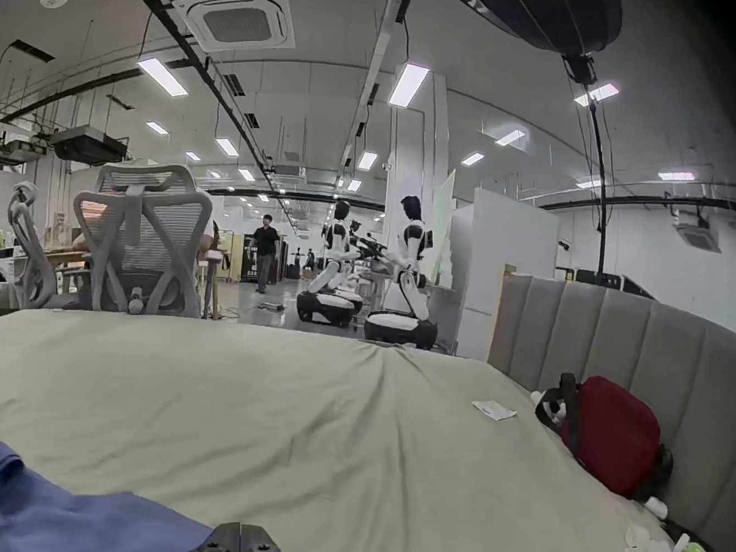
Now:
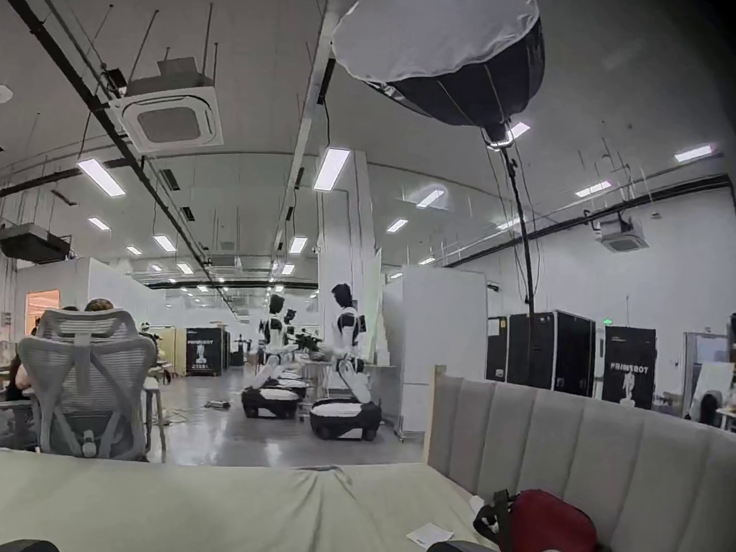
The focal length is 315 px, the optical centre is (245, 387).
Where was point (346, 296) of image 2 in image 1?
[415, 210]
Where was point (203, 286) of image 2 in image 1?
[263, 196]
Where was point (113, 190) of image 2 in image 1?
[175, 89]
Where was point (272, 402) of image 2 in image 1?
[328, 308]
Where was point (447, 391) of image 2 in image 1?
[515, 288]
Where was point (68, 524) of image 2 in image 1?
[119, 351]
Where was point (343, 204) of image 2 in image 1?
[419, 124]
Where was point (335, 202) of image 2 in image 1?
[409, 121]
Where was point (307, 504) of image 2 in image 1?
[369, 362]
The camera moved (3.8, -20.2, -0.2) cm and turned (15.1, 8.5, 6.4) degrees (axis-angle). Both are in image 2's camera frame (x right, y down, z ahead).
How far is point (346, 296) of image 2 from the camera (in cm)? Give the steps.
Same point in image 1: (415, 210)
Lens distortion: too large to triangulate
Depth ≈ 294.8 cm
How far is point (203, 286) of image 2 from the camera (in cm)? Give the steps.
Same point in image 1: (263, 196)
Lens distortion: too large to triangulate
Depth ≈ 755.4 cm
